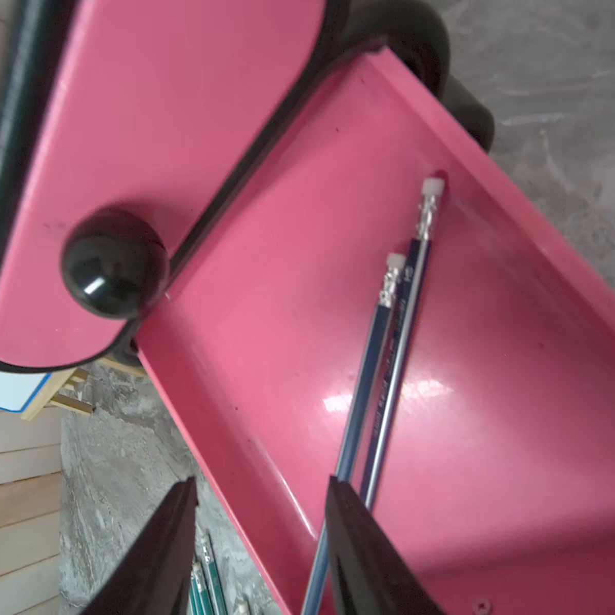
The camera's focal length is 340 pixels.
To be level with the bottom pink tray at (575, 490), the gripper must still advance 1.8 cm.
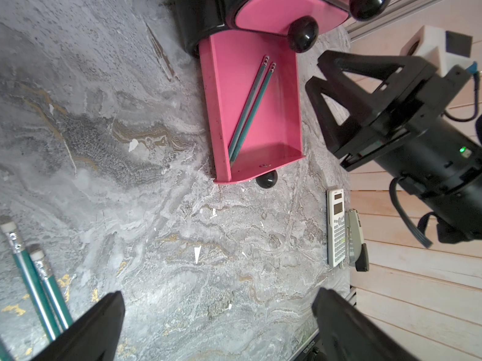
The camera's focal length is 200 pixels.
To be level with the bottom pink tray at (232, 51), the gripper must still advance 22.6 cm.
